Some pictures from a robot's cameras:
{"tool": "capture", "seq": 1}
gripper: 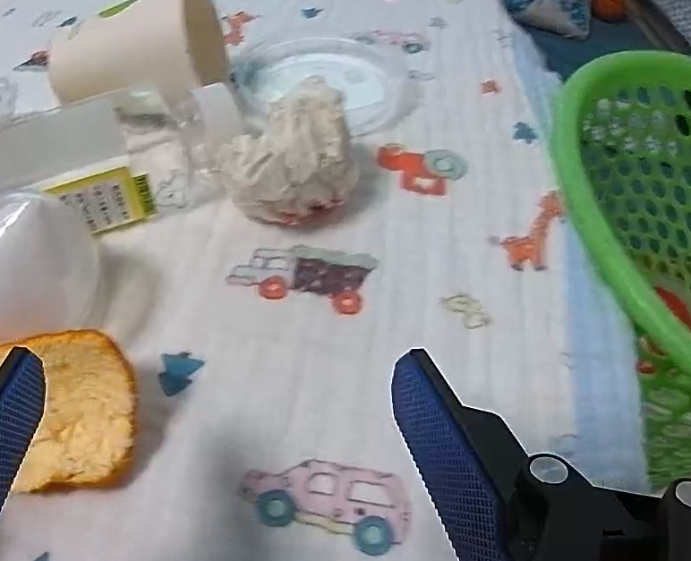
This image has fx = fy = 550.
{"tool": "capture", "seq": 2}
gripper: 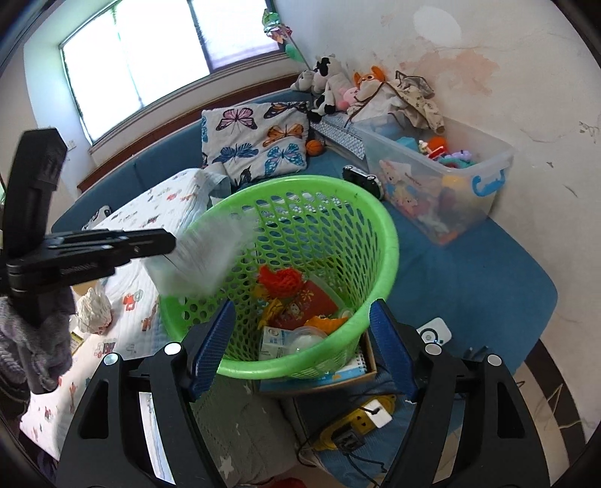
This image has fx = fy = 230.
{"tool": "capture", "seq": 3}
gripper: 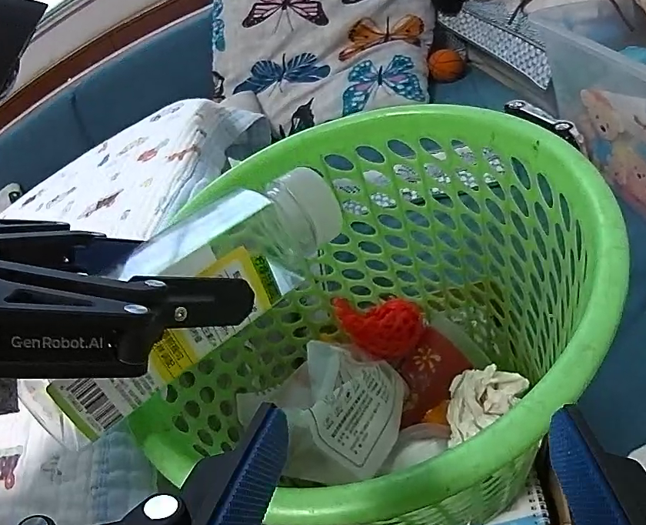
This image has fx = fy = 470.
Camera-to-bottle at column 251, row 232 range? around 191 mm
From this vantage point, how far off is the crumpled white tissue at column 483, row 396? around 269 mm
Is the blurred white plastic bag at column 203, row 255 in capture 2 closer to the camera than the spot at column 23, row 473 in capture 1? no
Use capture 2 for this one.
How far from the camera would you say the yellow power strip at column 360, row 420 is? around 303 mm
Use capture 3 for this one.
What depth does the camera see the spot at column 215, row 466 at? around 91 mm
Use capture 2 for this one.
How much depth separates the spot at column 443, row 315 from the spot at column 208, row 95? around 1114 mm
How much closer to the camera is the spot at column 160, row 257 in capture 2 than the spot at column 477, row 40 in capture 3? 833 mm
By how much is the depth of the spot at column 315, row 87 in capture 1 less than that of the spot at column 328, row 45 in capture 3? 890 mm
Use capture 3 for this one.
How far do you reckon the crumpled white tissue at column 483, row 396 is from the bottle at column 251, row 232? around 175 mm
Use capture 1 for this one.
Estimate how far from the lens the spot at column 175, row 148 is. around 266 mm
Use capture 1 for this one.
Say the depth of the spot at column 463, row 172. around 258 mm
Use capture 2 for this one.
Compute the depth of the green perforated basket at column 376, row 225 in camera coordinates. around 238 mm
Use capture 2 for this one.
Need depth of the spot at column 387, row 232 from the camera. around 213 mm
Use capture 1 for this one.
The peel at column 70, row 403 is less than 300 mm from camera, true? yes
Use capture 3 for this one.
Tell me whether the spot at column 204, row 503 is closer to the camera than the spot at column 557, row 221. yes
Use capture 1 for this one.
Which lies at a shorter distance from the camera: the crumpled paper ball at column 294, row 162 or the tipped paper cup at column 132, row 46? the crumpled paper ball
